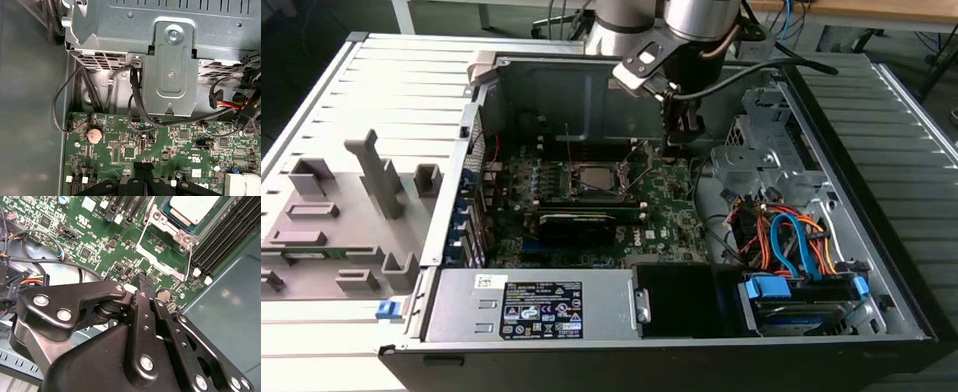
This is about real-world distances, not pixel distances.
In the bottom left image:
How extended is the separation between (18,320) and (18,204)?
0.182 m

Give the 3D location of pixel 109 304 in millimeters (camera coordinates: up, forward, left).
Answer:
(-8, 110, 14)

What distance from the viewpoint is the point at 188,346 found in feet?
0.282

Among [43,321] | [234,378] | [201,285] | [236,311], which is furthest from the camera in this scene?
[201,285]

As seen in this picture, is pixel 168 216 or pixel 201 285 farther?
pixel 201 285

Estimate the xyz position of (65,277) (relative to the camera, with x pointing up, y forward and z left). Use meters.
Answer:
(0.024, 0.243, 0.097)

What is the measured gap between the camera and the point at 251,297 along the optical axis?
0.161 metres

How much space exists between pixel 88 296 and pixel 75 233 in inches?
5.41

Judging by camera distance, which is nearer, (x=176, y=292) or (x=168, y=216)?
(x=168, y=216)

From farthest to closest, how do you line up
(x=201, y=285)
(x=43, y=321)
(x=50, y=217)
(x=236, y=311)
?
(x=201, y=285) → (x=50, y=217) → (x=236, y=311) → (x=43, y=321)

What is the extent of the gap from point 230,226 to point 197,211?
1.82 inches

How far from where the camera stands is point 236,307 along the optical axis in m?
0.169

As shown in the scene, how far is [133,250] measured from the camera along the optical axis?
20.7cm

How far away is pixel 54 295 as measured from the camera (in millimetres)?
77

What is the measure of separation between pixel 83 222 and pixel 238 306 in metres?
0.198

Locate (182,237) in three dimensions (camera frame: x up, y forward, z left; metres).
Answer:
(0.066, 0.191, -0.063)

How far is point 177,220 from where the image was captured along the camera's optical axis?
0.184 m

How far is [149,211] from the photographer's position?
182mm

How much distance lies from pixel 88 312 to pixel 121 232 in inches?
5.20

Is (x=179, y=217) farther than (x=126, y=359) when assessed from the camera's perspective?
Yes

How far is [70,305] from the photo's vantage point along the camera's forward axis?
7.6 centimetres

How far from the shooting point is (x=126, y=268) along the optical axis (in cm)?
20.9

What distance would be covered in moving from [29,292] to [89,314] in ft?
0.126
